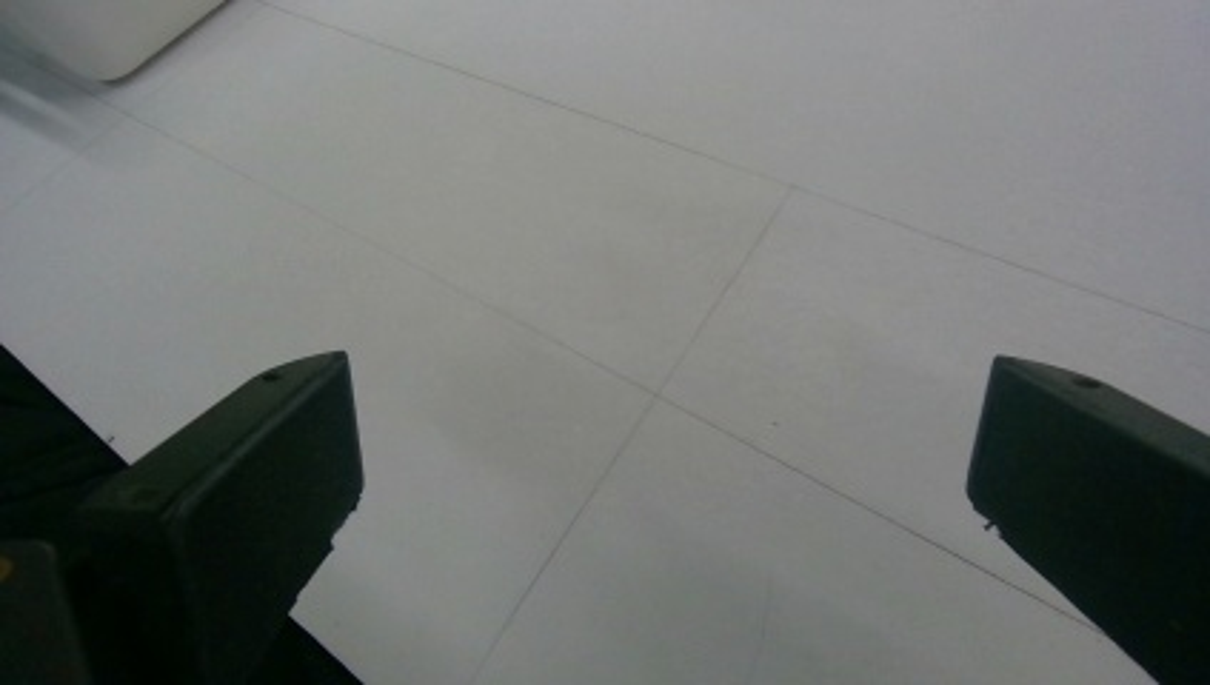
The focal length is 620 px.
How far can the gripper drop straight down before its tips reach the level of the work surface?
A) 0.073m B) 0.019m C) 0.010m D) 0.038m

A)

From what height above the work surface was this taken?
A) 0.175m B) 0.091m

A)

